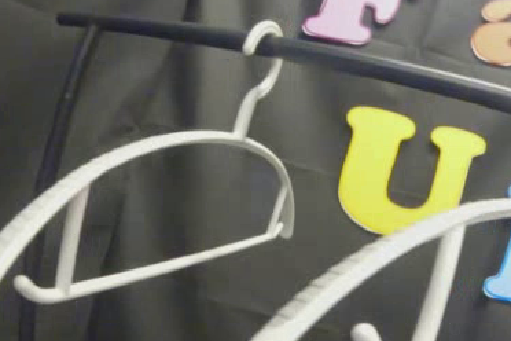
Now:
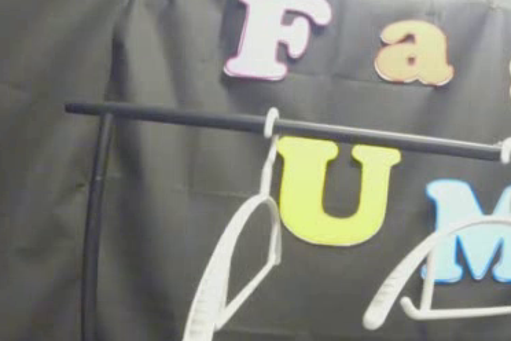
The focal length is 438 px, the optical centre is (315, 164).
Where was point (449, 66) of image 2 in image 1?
out of view
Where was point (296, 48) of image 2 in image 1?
[383, 13]
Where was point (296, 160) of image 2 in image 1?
[366, 135]
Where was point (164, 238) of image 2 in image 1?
[207, 197]
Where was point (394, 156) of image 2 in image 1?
[479, 146]
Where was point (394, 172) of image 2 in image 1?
[476, 165]
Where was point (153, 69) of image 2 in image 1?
[228, 22]
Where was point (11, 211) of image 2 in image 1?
[45, 144]
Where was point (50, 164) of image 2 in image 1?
[99, 105]
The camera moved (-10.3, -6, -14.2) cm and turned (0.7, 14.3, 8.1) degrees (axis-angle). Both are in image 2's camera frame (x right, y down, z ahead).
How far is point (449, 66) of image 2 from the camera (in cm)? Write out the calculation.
In image 1: out of view, so can't triangulate
Depth ≈ 131.5 cm
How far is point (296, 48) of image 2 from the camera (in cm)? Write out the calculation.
In image 1: (383, 13)
Lens distortion: too large to triangulate
Depth ≈ 127.0 cm
